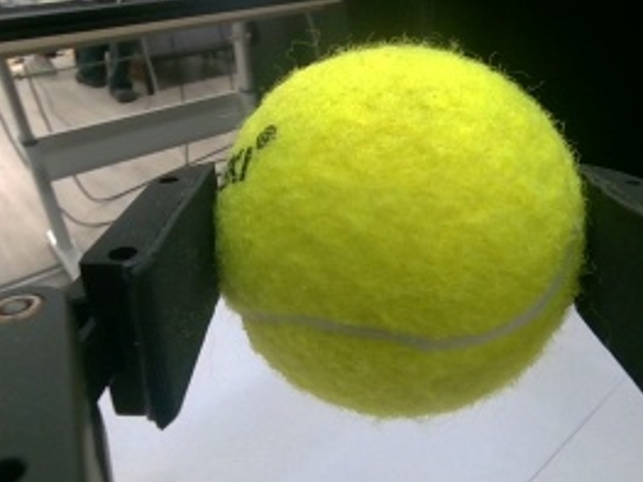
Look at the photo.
**Question:** Out of pixel (238,25) and pixel (262,167), which is closer in?
**Answer:** pixel (262,167)

**Question:** Out of pixel (179,150) and pixel (309,370), which is closer in?
**Answer:** pixel (309,370)

**Question:** Out of pixel (121,150) and pixel (77,184), which is closer in?
**Answer:** pixel (121,150)

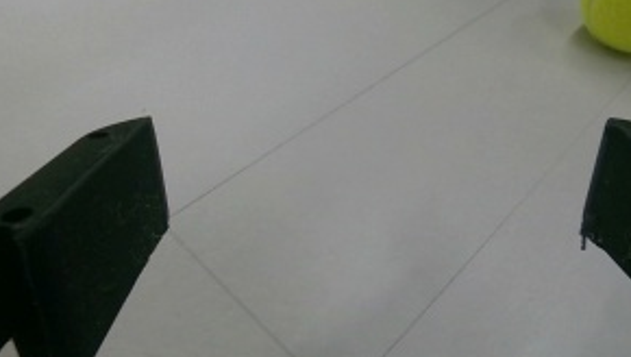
**Question:** Out of pixel (390,186) and pixel (360,349), which is closer in?
**Answer:** pixel (360,349)

**Question:** Out of pixel (551,284) and pixel (94,292), which is closer in?
**Answer:** pixel (94,292)

**Question:** Out of pixel (92,168) and pixel (390,18), which is closer in?
**Answer:** pixel (92,168)

